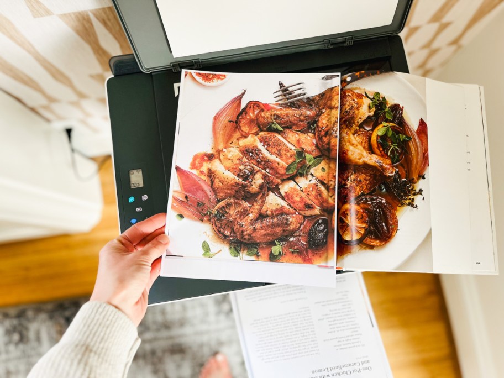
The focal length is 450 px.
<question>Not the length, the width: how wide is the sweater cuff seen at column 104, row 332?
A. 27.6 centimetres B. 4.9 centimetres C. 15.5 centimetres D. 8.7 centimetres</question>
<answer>D</answer>
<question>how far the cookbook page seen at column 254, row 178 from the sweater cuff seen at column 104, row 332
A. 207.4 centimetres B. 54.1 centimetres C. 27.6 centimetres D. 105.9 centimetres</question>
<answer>C</answer>
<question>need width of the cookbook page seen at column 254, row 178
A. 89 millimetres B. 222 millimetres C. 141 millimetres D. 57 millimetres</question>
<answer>B</answer>
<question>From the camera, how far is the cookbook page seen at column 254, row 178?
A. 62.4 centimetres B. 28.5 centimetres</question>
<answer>A</answer>
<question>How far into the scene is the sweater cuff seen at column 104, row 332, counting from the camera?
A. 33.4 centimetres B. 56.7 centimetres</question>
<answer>B</answer>
